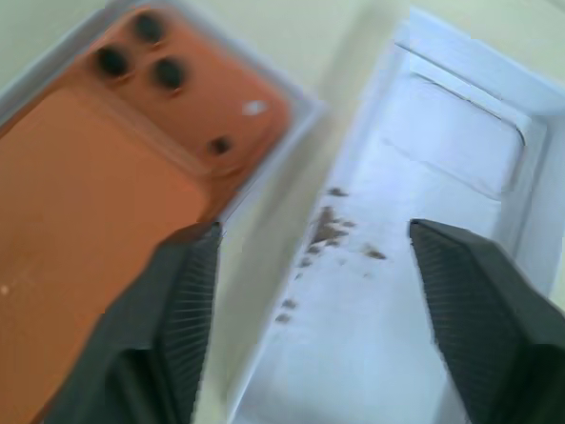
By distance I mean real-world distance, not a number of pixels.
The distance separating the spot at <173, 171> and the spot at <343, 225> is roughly 0.073 meters.
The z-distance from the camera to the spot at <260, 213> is 0.150 meters.
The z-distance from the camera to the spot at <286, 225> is 0.153 meters.
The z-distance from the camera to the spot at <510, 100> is 0.193 meters.
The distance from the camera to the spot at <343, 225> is 0.162 meters.
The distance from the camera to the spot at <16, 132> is 0.130 meters.
